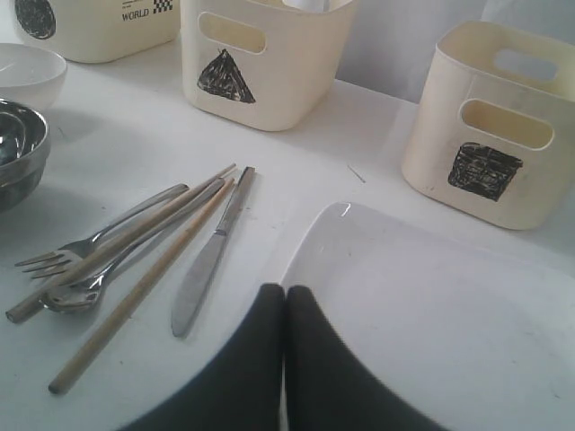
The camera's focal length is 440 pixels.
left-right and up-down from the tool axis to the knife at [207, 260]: 6 cm left and 11 cm down.
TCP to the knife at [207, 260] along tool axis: 22 cm.
